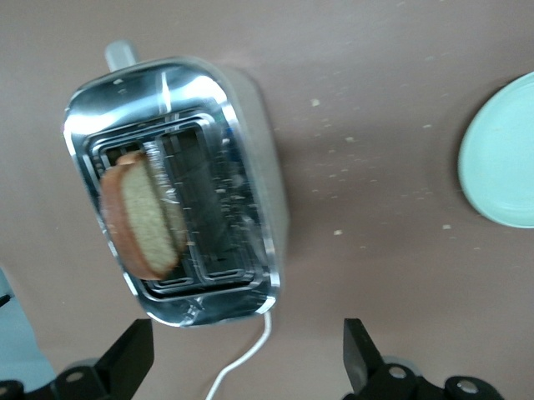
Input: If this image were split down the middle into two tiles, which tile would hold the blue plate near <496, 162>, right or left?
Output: right
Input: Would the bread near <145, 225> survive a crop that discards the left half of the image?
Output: no
